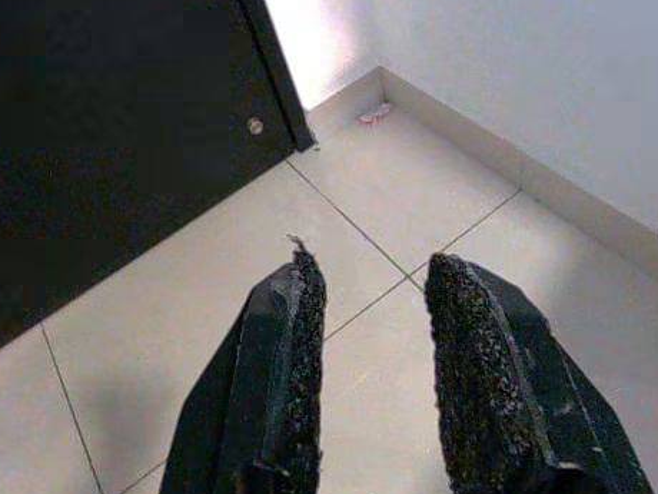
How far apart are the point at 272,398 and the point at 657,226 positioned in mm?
876

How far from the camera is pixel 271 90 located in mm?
1071

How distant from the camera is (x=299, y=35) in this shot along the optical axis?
1.039 metres

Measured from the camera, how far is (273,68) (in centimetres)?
103.5

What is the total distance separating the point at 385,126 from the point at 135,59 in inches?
20.71

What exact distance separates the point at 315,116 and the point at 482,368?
1.125 meters

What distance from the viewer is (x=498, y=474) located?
2.89 inches

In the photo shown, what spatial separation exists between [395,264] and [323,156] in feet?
1.046

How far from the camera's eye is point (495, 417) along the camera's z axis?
75 millimetres

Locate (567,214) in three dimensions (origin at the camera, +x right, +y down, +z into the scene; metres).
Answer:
(0.395, -0.056, 0.948)

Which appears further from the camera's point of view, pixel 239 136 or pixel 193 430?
pixel 239 136

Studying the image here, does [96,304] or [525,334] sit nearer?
[525,334]

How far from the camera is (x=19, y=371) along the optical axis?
1.067m

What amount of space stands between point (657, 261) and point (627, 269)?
4.7cm

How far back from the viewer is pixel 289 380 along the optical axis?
0.081 metres

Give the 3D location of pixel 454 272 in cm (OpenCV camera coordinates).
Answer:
(2.2, 0.4, 10.1)

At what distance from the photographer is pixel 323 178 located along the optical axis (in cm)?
115.3

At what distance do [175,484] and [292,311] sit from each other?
0.100ft

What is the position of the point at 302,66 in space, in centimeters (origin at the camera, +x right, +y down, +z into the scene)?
(-4.9, -34.9, 108.4)

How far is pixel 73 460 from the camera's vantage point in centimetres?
92.6

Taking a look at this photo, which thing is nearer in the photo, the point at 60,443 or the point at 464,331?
the point at 464,331
